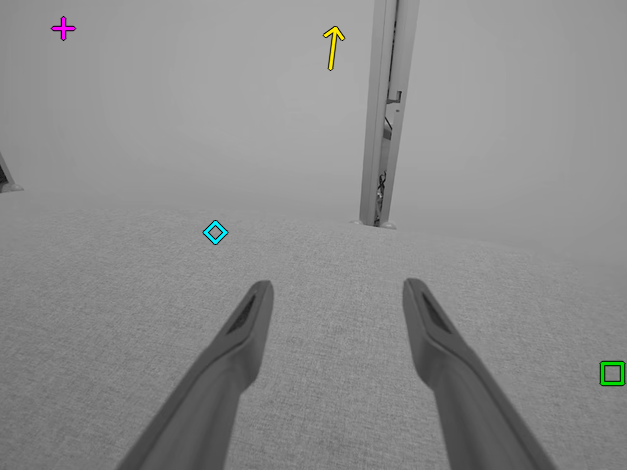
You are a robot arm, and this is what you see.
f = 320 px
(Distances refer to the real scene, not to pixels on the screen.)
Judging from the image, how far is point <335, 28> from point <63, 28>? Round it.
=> 56 cm
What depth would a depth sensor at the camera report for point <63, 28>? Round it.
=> 69 cm
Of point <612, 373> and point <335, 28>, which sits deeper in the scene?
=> point <335, 28>
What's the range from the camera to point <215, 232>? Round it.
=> 39 cm
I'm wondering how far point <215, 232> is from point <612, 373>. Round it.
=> 39 cm
